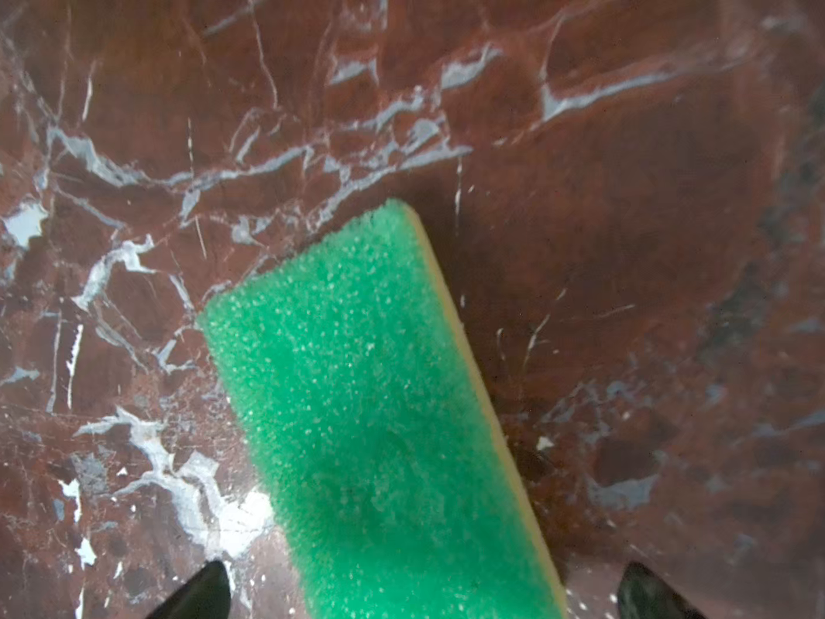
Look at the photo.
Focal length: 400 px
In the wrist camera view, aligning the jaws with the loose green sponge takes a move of 0.5 inches left and 0.8 inches up.
